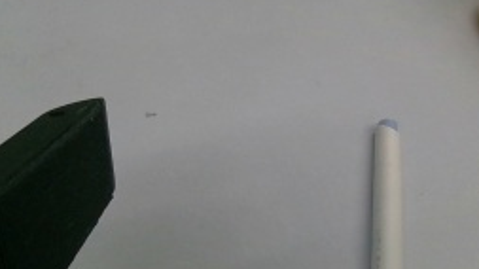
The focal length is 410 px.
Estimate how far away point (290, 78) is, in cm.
22.4
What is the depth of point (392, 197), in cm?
18.5
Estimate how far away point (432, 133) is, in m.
0.223
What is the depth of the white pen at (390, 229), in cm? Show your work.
Real size ≈ 1.3 cm
Opposite edges: (372, 229), (402, 229)
Apparent size = 402 − 372 = 30 px
Depth = focal length × real size ÷ apparent size = 410 × 1.3 ÷ 30 = 17.8 cm
